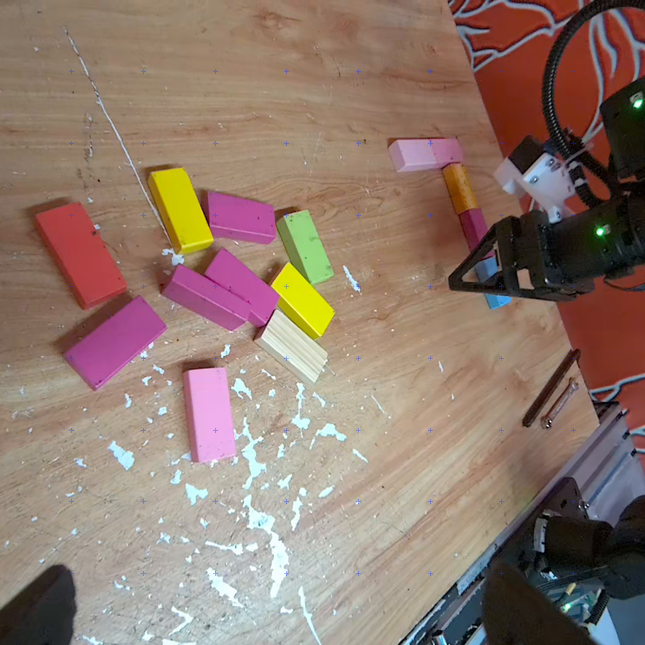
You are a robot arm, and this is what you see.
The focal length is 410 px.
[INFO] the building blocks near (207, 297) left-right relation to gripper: left
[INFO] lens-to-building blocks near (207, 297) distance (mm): 287
